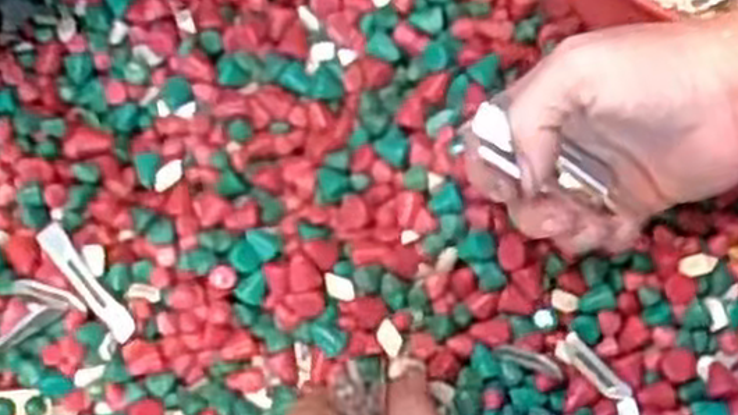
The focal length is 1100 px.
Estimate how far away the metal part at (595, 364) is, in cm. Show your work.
Edges: (564, 338), (625, 398)
True span ≈ 3.7 cm
Span in pixels = √((625 − 564)² + (398 − 338)²) = 86 px
Depth = focal length × true span / span in pixels = 1100 × 3.7 / 86 = 47.3 cm
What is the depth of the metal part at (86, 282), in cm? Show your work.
Edges: (43, 228), (131, 338)
True span ≈ 6.1 cm
Span in pixels = √((131 − 43)² + (338 − 228)²) = 141 px
Depth = focal length × true span / span in pixels = 1100 × 6.1 / 141 = 47.6 cm
